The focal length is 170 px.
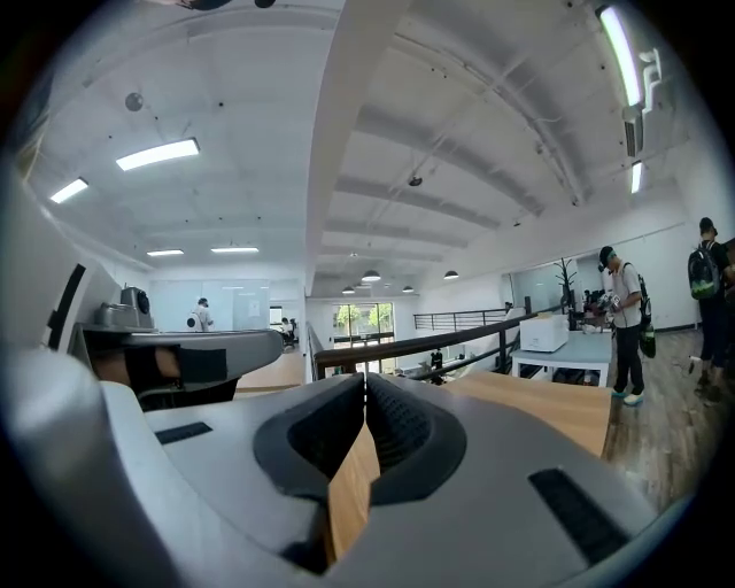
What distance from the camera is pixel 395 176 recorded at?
9.444ft

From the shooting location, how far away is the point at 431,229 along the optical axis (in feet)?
15.74

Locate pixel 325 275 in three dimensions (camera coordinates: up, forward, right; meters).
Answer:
(0.645, 6.813, -1.705)

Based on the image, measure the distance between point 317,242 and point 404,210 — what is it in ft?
8.69

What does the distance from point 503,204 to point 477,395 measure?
4.82 meters

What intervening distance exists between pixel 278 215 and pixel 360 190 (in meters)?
2.00

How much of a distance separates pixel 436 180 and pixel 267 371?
3.92m

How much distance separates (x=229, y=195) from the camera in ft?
8.71

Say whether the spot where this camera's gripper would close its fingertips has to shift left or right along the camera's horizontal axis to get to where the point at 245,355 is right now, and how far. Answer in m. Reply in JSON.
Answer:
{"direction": "left", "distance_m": 0.083}

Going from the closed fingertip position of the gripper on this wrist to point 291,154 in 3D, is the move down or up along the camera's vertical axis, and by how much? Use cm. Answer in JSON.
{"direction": "up", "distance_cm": 214.6}

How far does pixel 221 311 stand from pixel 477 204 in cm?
740.3

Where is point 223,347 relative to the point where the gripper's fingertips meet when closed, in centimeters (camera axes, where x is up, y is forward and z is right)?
(1.3, -0.9, -9.5)

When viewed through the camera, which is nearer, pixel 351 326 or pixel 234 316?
pixel 234 316

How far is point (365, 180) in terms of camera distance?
3.00m

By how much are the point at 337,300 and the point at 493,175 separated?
6.11 m

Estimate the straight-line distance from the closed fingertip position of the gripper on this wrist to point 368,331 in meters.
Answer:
7.05

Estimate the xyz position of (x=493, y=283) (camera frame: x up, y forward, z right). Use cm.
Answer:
(24.8, 466.6, 384.9)

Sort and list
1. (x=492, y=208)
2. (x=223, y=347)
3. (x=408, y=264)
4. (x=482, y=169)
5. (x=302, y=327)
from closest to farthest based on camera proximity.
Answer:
(x=223, y=347), (x=482, y=169), (x=492, y=208), (x=302, y=327), (x=408, y=264)

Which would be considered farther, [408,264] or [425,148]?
[408,264]

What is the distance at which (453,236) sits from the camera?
203.01 inches

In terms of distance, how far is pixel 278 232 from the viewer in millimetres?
4273

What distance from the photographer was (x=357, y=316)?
22.820 ft

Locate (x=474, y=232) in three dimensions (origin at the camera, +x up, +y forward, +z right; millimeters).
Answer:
(1852, 4826, 3369)

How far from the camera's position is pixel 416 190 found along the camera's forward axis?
325.7 centimetres

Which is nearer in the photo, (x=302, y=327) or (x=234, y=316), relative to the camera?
(x=234, y=316)

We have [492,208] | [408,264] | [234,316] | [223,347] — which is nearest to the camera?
[223,347]

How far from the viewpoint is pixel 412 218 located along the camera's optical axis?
4.25 metres
